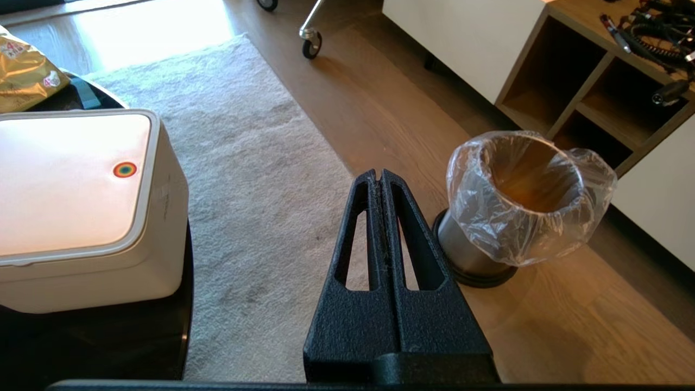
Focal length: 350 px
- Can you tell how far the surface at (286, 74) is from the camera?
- Approximately 1.295m
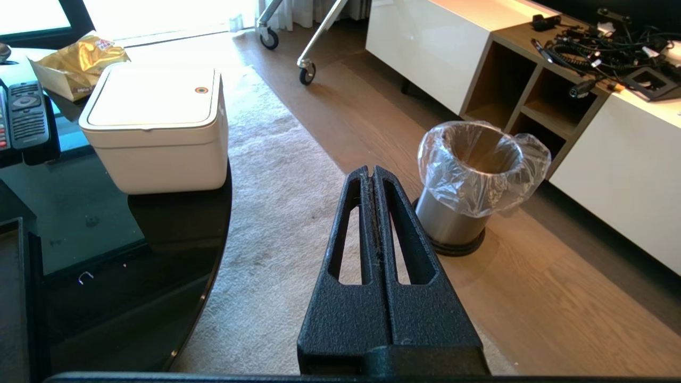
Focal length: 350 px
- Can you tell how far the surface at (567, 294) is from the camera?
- Approximately 0.941m
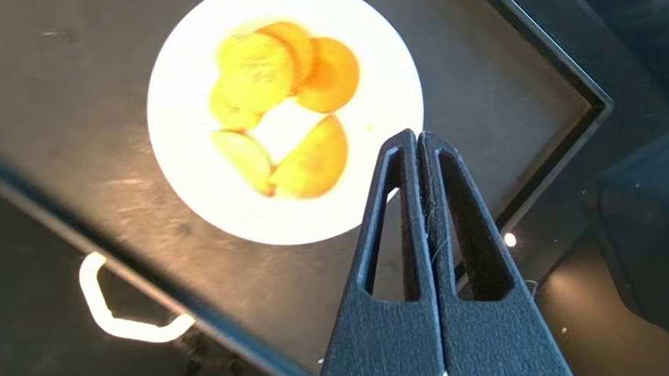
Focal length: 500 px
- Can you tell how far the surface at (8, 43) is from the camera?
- Approximately 0.253m
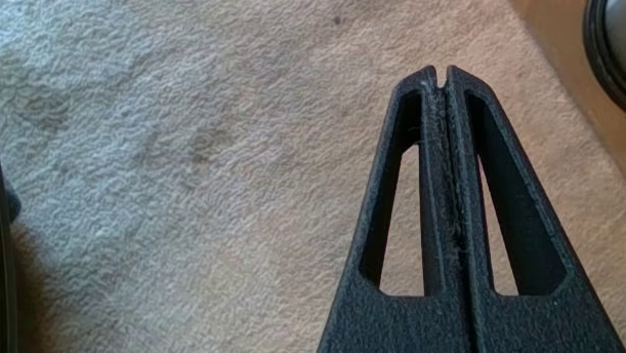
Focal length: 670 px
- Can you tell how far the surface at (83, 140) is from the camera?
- Approximately 0.758m
